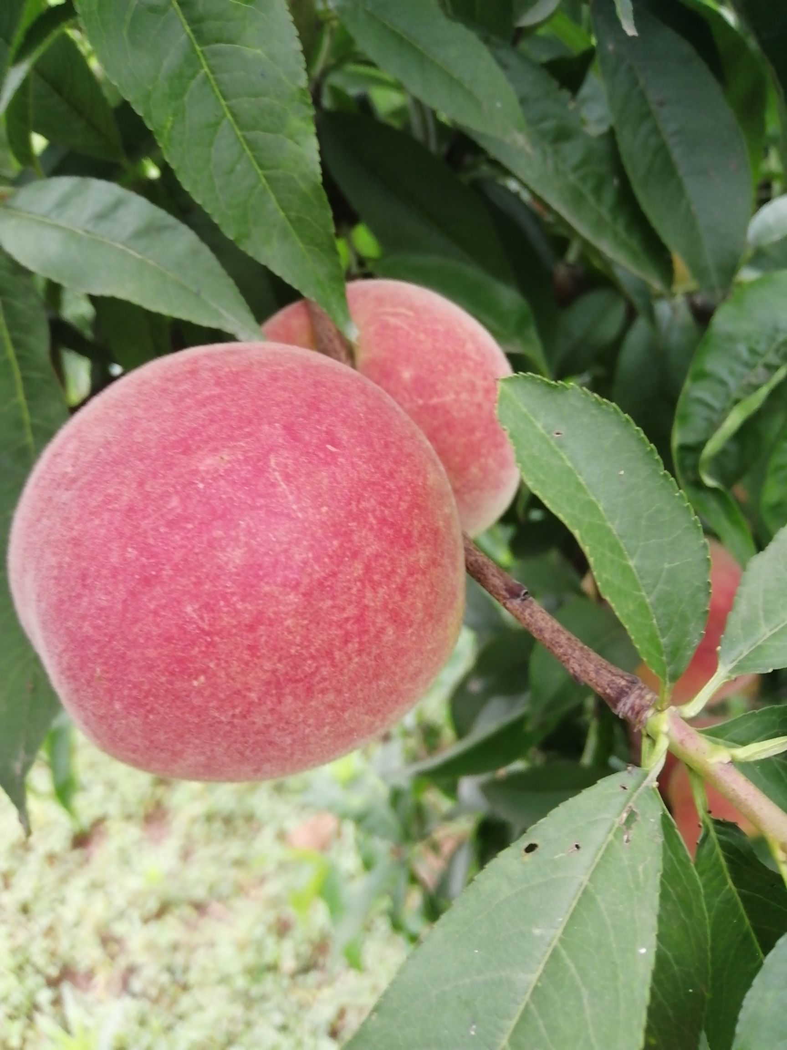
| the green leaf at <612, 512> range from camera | 22.4 centimeters. |
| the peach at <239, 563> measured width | 8.0 centimeters. |
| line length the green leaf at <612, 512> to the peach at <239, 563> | 6.8 centimeters. |
